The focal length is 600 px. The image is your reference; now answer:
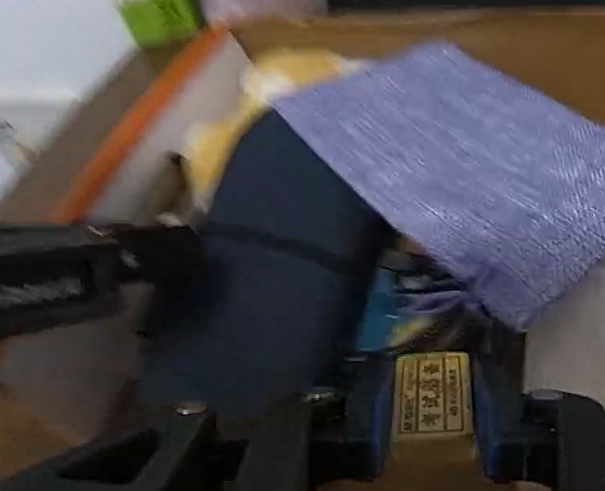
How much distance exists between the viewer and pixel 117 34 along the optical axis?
698 mm

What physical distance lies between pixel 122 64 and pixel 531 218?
43.0 cm

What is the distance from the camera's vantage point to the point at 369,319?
0.223 m

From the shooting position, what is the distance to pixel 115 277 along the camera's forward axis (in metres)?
0.145

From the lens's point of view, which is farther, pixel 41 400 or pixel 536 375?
pixel 41 400

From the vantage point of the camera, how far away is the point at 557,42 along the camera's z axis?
0.240m

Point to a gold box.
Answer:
[431,398]

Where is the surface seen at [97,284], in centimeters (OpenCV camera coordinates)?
(-5.0, 0.9, 14.0)

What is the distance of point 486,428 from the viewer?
9.6 cm

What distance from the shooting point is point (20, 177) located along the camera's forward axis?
0.441 m

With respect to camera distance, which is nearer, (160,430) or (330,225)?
(160,430)

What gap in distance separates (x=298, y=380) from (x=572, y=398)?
0.368 feet

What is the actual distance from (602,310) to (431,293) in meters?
0.070

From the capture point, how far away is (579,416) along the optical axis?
0.275ft

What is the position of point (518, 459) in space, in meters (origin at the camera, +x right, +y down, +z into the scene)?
(0.033, 0.035, 0.087)

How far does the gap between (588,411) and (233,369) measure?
4.99 inches

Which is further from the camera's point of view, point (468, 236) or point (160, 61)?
point (160, 61)

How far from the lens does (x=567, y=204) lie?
18.4 cm
